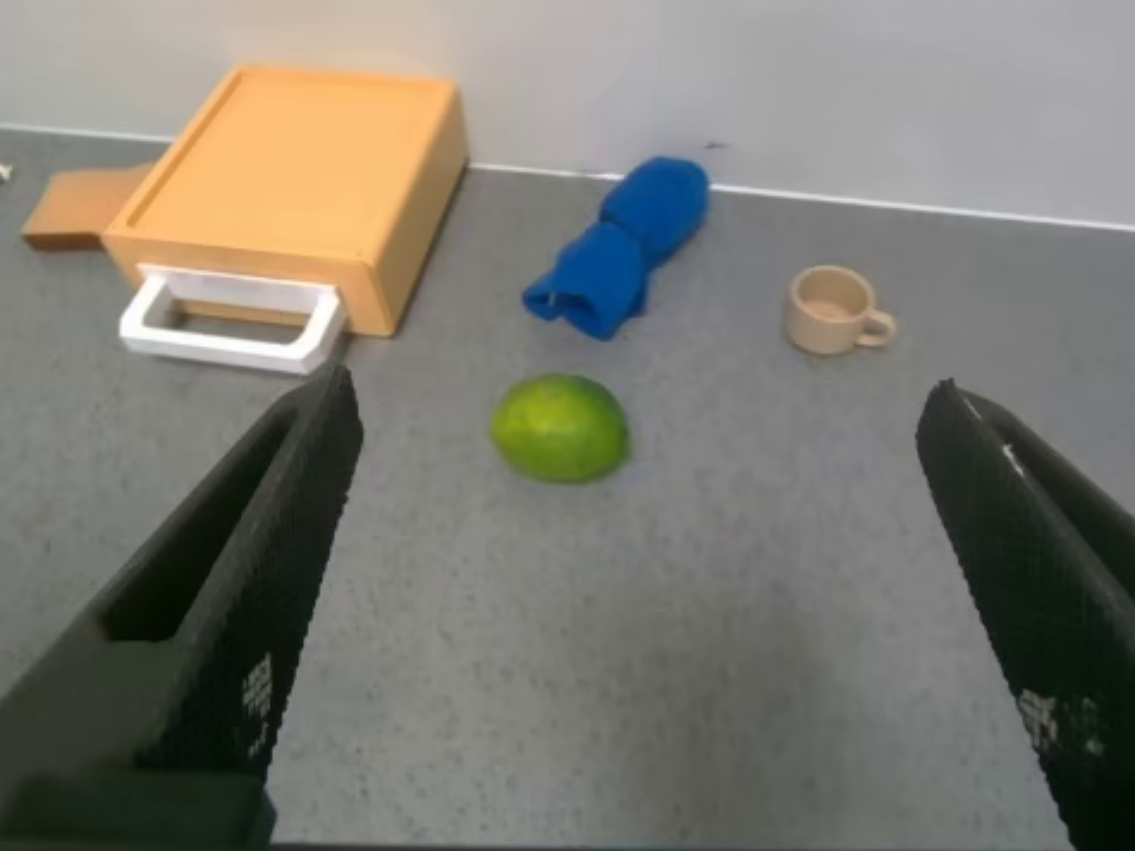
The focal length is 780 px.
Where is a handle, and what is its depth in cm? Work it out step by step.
Position in the image: (173, 285)
Endpoints: (127, 306), (338, 332)
Size in the image = sqrt((338 - 127)**2 + (332 - 306)**2) = 213 px
Real size ~ 15.2 cm
Depth = focal length * real size / size in the image = 780 * 15.2 / 213 = 55.7 cm
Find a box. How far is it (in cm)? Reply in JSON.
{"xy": [295, 192], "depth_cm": 55.0}
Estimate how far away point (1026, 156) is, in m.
0.581
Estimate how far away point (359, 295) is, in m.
0.526
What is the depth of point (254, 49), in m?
0.624
